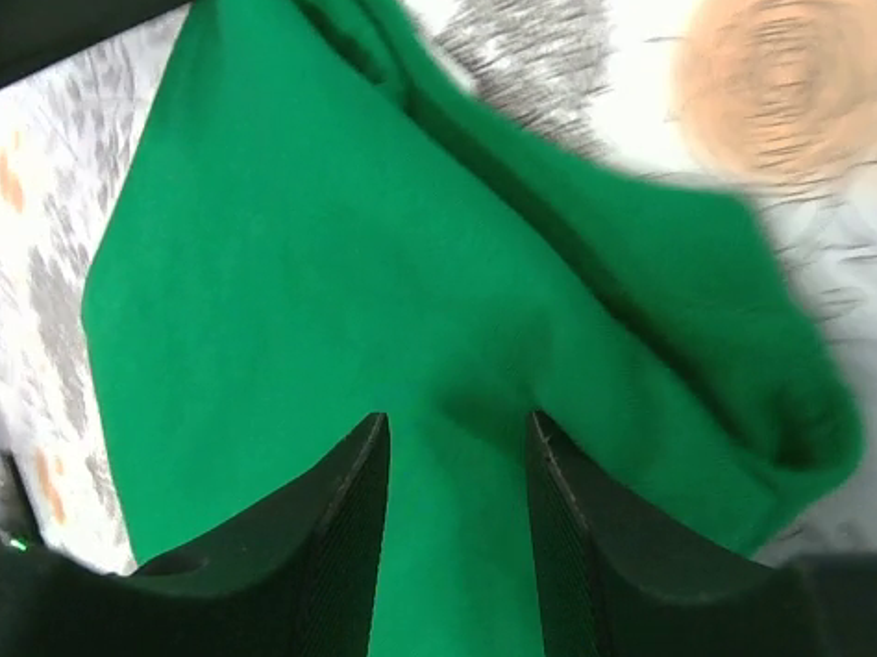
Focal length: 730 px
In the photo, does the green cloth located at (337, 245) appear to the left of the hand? yes
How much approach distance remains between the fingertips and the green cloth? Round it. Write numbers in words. six centimetres
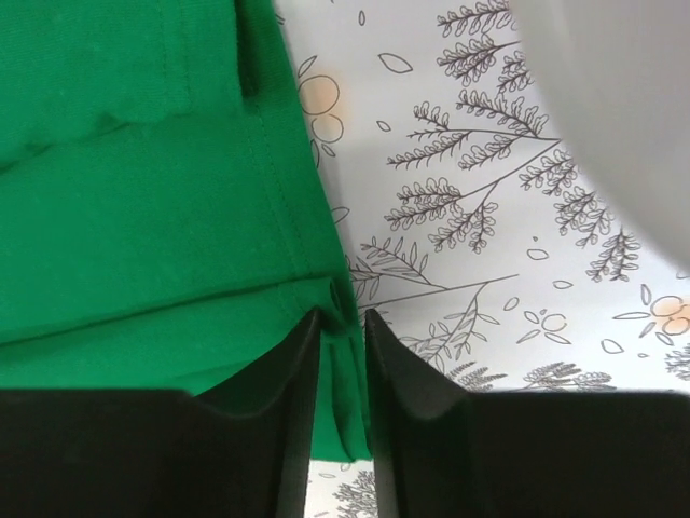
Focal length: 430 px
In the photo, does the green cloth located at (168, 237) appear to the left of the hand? yes
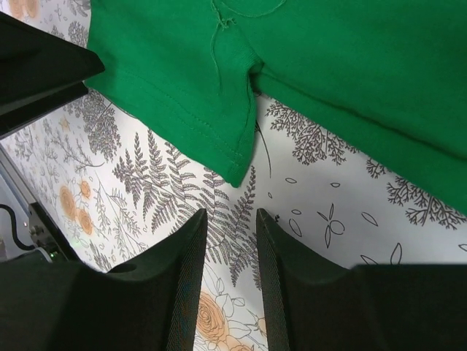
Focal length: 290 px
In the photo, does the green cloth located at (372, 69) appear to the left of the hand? no
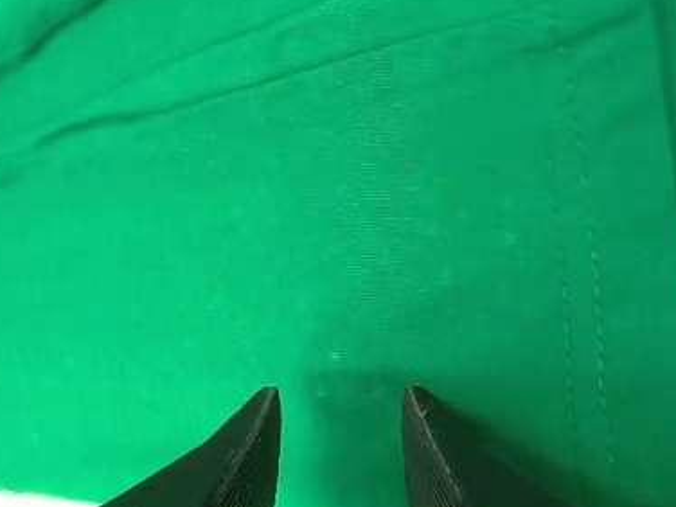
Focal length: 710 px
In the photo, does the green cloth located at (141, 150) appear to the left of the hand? yes
